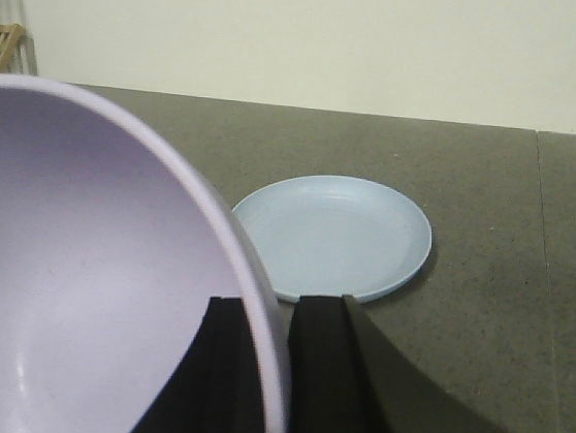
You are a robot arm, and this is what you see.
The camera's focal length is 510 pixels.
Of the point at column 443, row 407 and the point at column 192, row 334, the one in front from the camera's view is the point at column 443, row 407.
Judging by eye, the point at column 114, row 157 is 0.126 m from the camera.
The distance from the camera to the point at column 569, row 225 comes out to 0.592 m.
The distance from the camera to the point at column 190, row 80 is 0.986 m.
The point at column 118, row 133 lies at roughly 0.118 m from the camera.
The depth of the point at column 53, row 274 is 0.153 m.
